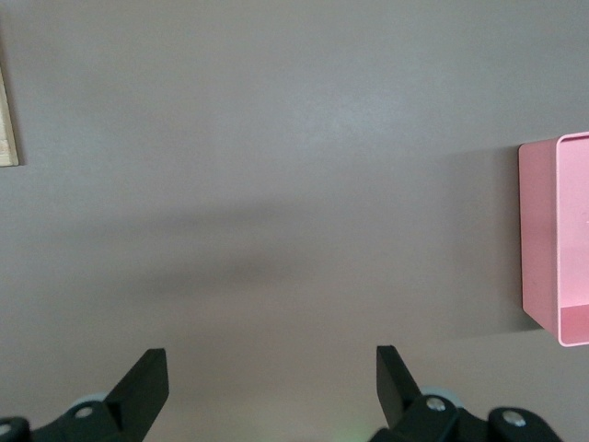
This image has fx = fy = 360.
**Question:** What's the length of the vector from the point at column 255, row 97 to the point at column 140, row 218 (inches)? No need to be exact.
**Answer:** approximately 11 in

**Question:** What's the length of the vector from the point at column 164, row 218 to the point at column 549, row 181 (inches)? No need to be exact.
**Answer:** approximately 24 in

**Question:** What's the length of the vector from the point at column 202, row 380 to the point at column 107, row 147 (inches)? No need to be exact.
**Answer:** approximately 17 in

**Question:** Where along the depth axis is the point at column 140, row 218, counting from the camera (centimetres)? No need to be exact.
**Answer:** approximately 60 cm

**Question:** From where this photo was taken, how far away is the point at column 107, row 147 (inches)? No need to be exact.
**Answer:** approximately 23 in

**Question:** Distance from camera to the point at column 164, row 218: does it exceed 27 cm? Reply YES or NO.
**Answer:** YES

